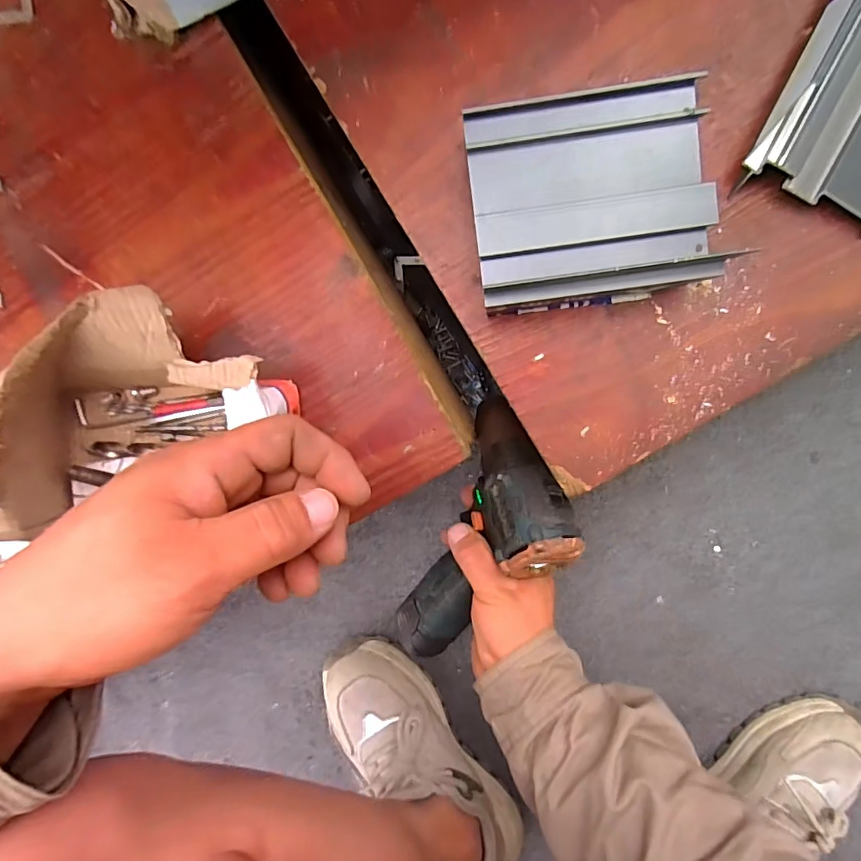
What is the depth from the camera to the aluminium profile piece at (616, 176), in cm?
28.4
